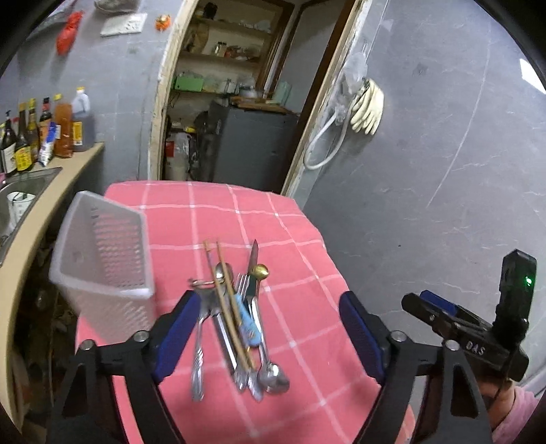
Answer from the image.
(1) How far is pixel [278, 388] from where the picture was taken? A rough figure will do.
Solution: 8 inches
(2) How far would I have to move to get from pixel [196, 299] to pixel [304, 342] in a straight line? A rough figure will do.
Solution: 9 inches
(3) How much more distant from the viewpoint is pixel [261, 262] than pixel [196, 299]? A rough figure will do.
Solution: 11 inches
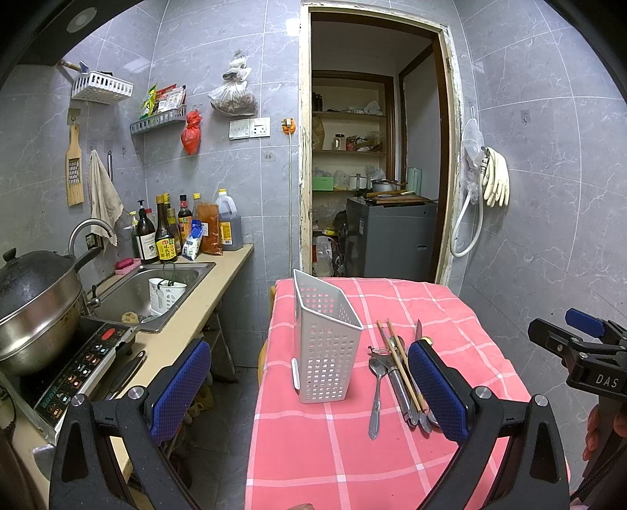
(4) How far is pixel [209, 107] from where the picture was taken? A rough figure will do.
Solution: 31 inches
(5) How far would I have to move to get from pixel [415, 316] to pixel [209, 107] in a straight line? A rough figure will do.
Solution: 42 inches
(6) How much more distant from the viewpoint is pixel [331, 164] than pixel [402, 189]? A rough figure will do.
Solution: 18 inches
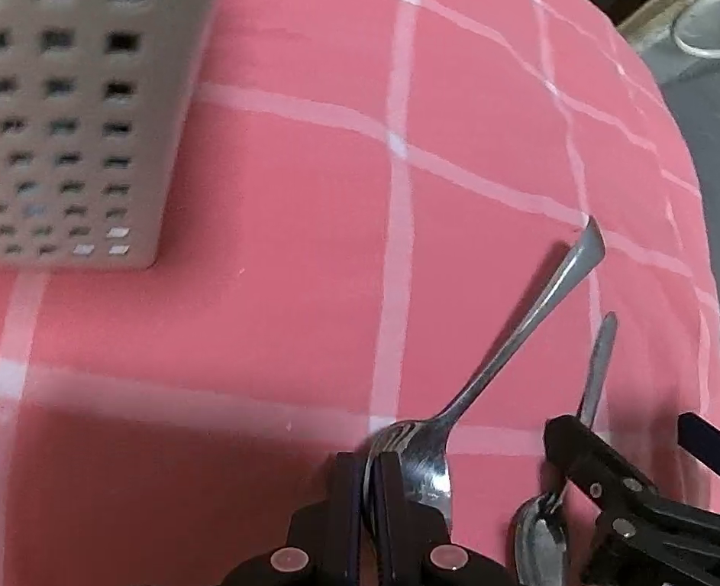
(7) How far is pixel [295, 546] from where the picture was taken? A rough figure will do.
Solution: 3 inches
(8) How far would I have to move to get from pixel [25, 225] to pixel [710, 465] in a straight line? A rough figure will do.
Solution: 11 inches
